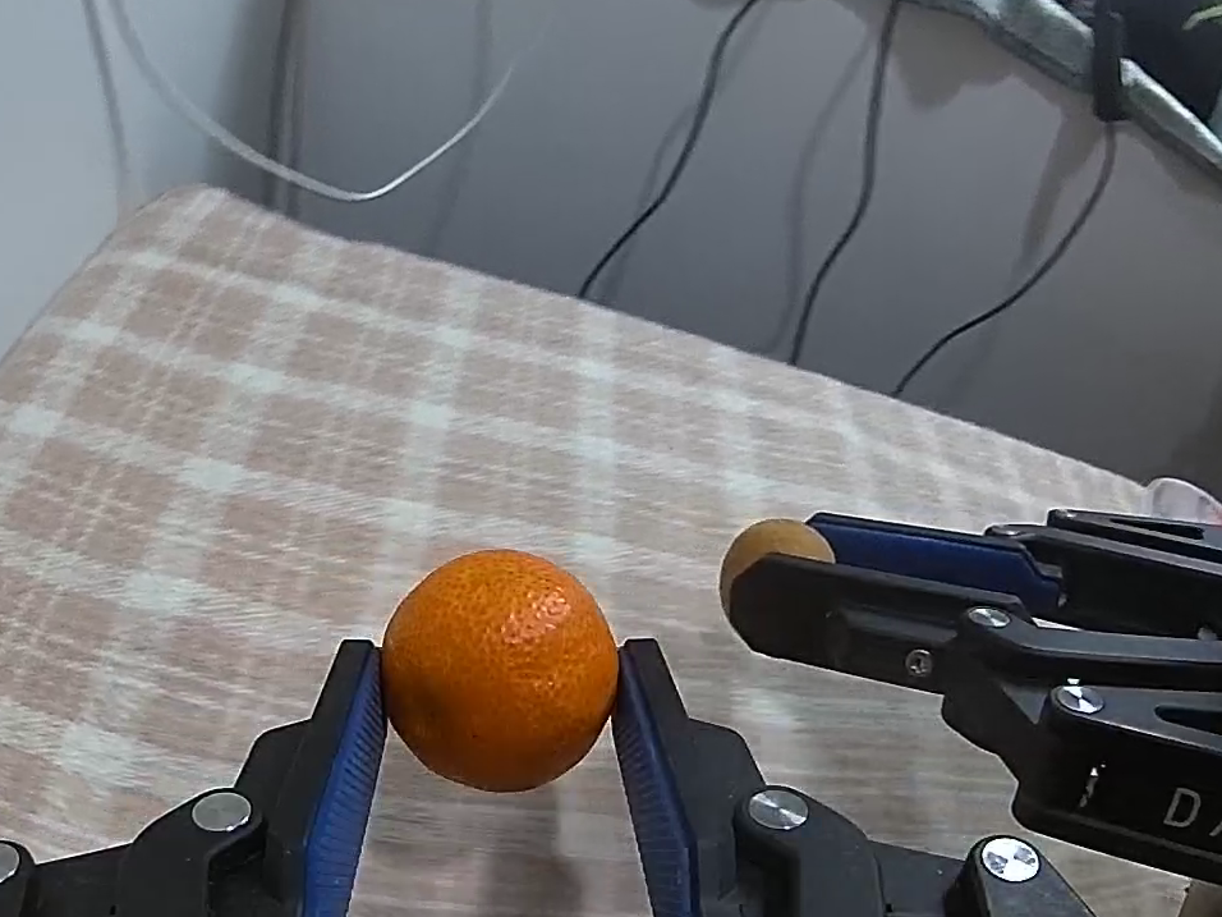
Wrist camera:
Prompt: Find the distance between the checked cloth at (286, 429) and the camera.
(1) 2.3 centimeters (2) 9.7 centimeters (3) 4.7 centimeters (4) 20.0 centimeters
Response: 4

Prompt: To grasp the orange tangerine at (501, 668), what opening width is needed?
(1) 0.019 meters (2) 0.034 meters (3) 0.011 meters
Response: 2

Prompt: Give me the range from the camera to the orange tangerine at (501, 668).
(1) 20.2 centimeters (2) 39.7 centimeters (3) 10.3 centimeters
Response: 3

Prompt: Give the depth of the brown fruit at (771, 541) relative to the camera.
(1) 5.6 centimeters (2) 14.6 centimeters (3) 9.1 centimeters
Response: 2

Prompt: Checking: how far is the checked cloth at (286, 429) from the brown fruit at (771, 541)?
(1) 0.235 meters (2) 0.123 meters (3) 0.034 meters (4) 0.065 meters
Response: 2

